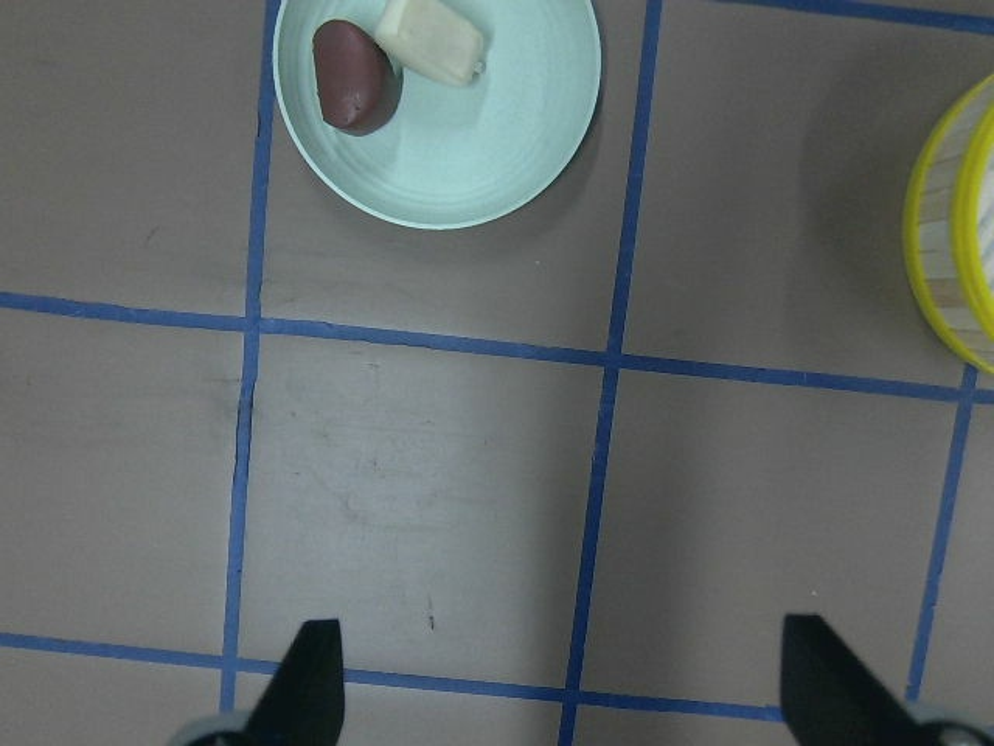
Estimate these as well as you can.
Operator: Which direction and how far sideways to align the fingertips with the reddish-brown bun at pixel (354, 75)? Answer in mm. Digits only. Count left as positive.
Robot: 99
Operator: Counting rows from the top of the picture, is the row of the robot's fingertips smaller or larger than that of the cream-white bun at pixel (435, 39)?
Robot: larger
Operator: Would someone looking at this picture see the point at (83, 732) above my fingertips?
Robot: no
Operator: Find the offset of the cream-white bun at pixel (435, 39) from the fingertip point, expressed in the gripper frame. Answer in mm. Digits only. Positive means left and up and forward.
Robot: 51, 227, 289
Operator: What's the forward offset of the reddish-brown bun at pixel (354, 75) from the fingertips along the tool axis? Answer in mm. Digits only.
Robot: 284
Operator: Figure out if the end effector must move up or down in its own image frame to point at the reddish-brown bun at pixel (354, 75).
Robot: up
